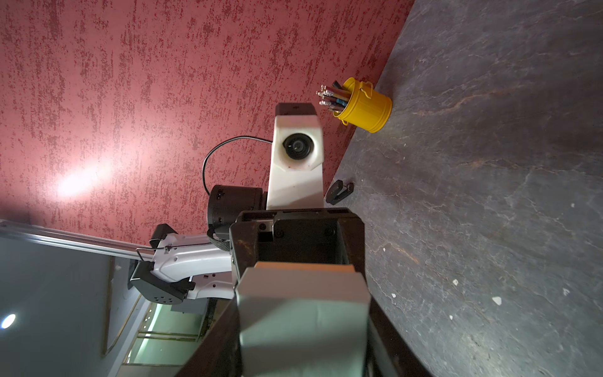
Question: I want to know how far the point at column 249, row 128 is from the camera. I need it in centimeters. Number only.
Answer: 63.3

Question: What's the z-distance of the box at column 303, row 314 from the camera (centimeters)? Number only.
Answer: 7.9

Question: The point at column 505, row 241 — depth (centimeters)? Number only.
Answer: 25.5

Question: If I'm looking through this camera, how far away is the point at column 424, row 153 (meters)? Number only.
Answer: 0.399

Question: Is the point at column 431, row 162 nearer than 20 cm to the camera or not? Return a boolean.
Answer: False

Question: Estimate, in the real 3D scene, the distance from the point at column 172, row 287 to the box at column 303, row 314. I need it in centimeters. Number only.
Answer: 35.9

